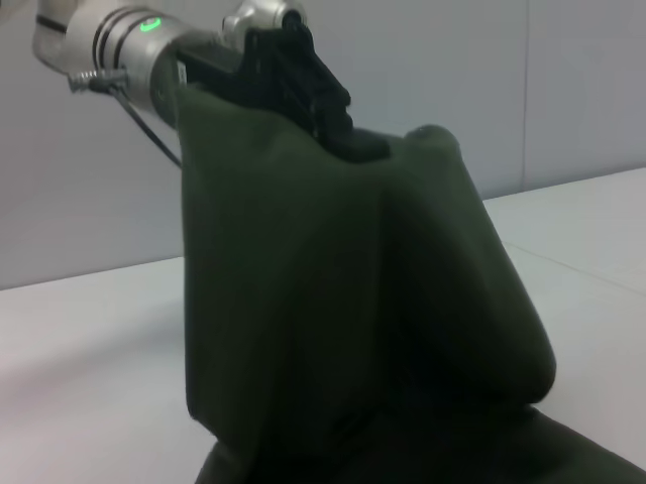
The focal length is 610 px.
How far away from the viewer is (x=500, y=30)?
0.874 meters

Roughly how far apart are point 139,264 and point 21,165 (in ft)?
0.567

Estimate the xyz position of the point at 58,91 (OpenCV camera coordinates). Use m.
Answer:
(-0.299, -0.168, 0.680)

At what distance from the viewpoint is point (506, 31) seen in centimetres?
87.8

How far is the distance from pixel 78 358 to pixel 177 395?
0.410ft

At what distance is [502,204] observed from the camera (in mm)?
904

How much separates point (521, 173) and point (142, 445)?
74.1 centimetres

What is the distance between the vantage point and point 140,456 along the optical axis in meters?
0.395

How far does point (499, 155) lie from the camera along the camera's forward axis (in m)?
0.937

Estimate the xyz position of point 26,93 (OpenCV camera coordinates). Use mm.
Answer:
(-327, -163, 668)

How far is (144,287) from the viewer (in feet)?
2.241

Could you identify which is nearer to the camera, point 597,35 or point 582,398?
point 582,398

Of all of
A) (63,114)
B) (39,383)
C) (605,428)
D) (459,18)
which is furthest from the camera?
(459,18)

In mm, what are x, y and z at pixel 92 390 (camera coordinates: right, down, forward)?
(-183, 114, 478)

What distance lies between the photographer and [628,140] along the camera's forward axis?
102.7cm

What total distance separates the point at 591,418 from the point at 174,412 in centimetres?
28.0

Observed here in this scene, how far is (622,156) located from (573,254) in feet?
1.472

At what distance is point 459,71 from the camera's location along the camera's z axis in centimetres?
86.8

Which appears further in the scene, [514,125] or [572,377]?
[514,125]

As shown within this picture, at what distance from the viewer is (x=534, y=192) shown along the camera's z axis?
95.5cm

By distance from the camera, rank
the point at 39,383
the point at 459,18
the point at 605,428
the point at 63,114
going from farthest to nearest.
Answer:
1. the point at 459,18
2. the point at 63,114
3. the point at 39,383
4. the point at 605,428

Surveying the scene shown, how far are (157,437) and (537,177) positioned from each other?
0.757 m
